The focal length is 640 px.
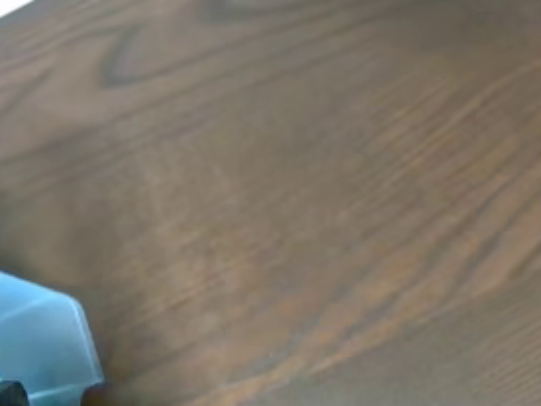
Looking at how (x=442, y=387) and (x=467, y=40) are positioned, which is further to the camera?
(x=467, y=40)

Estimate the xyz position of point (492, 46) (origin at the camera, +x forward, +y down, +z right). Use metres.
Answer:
(0.417, -0.106, 0.151)

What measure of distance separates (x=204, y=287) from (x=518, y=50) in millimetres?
264

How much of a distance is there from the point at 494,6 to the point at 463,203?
140 mm

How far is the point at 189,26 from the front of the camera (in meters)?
0.482

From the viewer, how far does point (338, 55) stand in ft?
1.463

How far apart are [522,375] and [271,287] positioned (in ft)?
0.548

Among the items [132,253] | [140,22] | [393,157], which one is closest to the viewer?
[393,157]

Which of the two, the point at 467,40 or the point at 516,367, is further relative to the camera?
the point at 467,40

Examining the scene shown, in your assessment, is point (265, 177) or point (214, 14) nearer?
point (265, 177)

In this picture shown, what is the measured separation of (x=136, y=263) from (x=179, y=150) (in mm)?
85

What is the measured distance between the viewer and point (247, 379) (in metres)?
0.413

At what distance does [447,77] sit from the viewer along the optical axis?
16.57 inches

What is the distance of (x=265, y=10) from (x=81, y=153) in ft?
0.559

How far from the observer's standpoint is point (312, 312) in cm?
41.1

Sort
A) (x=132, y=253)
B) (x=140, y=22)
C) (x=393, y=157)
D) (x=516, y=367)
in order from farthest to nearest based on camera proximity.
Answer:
(x=140, y=22), (x=132, y=253), (x=393, y=157), (x=516, y=367)

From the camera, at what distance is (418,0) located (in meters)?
0.438

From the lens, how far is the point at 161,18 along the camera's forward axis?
490 millimetres

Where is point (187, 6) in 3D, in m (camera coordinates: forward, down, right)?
(0.487, -0.147, -0.061)

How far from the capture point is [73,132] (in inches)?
19.23

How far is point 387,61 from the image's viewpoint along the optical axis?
0.435m

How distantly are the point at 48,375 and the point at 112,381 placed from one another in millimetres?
58

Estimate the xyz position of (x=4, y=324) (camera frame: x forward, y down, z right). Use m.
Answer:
(0.369, 0.067, -0.145)
